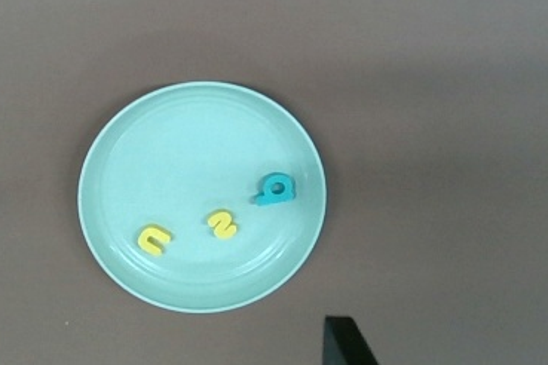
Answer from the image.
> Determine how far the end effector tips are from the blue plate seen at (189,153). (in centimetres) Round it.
31
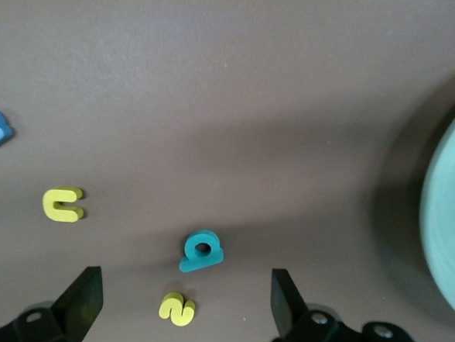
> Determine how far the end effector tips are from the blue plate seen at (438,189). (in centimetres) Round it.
15
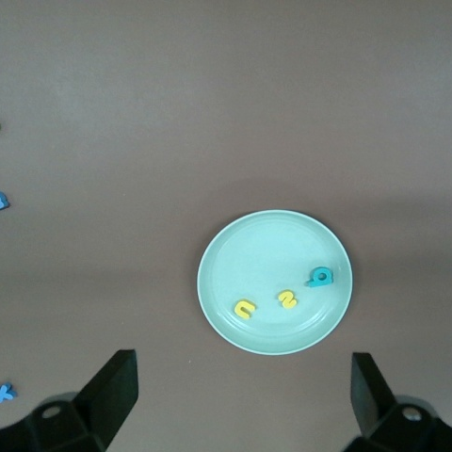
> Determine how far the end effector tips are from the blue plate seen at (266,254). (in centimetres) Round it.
31
